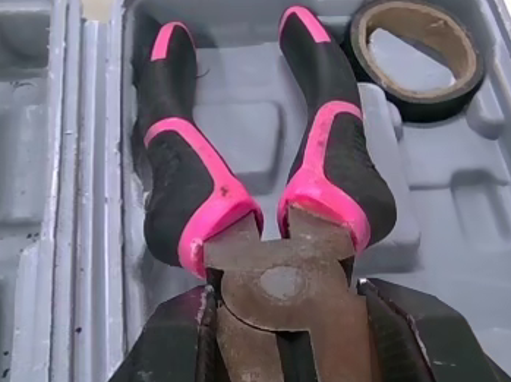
I'd like to know the width of the tape roll. Answer in millimeters. Reply in plain English.
The true width of the tape roll is 44 millimeters.
Camera-to-tape roll range, in millimeters? Reply in plain English.
Seen from the camera, the tape roll lies at a depth of 179 millimeters.
